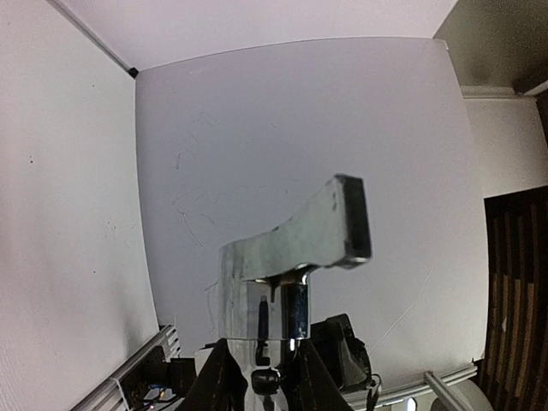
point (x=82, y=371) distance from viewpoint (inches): 14.4
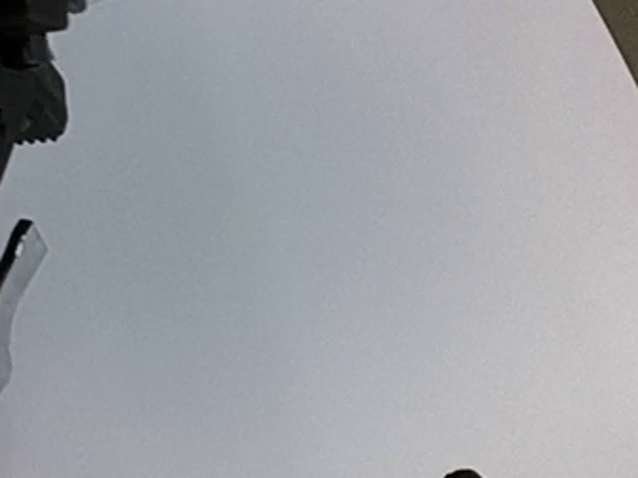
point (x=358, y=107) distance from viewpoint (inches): 29.8
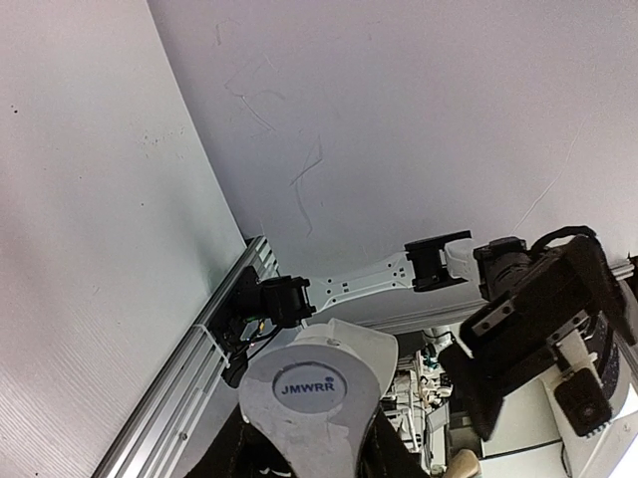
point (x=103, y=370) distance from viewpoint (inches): 13.3
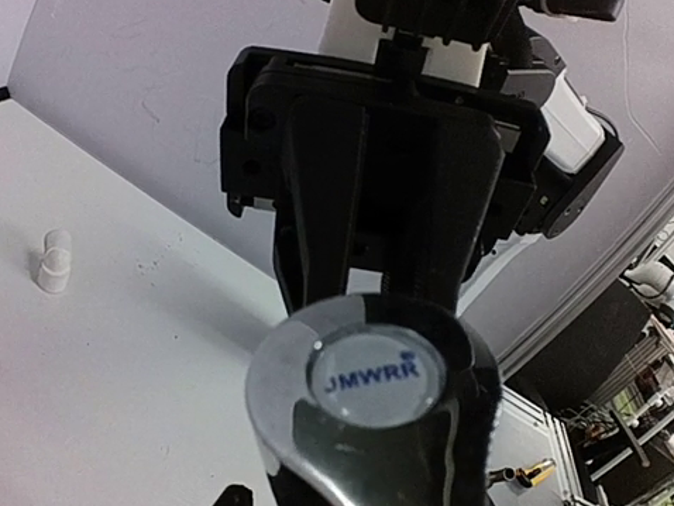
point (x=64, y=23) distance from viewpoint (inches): 26.0
